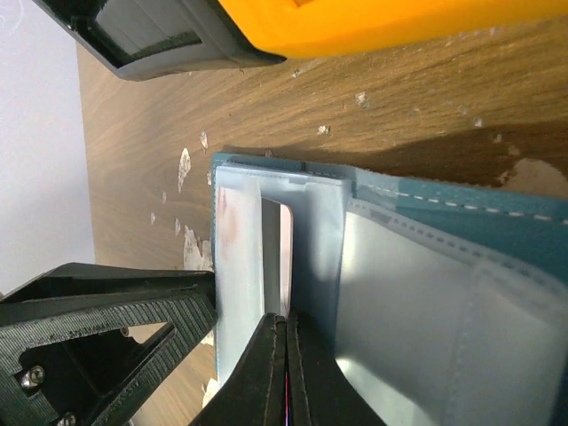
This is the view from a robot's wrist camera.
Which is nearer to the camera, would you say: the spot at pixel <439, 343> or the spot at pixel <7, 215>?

spot at pixel <439, 343>

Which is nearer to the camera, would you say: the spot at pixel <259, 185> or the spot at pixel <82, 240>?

spot at pixel <259, 185>

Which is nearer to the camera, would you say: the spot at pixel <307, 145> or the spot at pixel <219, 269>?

spot at pixel <307, 145>

